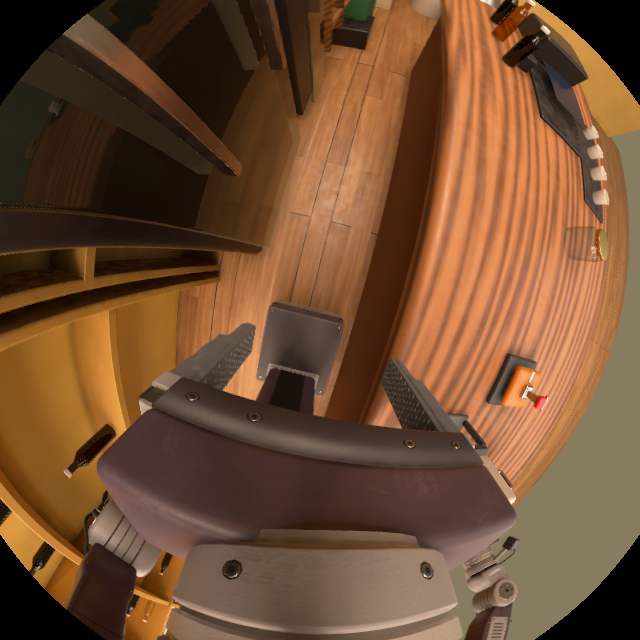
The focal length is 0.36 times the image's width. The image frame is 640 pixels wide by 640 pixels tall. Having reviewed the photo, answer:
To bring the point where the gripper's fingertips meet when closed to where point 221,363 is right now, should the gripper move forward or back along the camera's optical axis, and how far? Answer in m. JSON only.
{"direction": "back", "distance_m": 0.072}

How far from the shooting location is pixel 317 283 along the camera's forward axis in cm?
134.2

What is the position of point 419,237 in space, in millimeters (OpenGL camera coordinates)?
(236, 196, -493)

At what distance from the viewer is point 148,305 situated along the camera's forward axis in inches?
41.12

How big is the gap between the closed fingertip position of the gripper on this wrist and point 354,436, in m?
0.12

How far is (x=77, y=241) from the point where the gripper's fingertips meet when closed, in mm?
392

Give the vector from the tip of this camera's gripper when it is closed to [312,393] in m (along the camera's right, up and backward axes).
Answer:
(-0.036, -0.315, -0.866)

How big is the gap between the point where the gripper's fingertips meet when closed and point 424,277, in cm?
38.2

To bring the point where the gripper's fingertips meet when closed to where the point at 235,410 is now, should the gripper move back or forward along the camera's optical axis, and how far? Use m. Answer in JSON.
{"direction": "back", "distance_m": 0.121}

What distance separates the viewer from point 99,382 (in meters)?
0.57

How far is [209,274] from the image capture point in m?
1.30

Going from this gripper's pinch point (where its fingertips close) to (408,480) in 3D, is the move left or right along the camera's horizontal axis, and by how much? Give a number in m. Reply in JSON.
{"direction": "right", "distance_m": 0.023}

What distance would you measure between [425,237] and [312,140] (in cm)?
116.1

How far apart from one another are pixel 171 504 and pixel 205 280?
4.191 ft

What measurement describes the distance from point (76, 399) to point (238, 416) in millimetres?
1160

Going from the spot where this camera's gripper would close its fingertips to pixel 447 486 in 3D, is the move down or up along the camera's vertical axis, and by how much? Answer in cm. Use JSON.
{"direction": "down", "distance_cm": 1.8}

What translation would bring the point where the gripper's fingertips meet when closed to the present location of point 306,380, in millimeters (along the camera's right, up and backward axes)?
(-69, -278, -963)

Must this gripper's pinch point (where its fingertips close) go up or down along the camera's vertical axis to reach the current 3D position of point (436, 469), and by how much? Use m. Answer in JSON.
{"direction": "down", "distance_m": 0.016}

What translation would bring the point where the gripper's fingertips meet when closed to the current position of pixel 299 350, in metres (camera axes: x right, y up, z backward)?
(-0.106, -0.128, -1.001)

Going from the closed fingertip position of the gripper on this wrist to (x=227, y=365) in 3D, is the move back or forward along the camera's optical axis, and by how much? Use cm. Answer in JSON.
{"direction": "back", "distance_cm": 6.0}
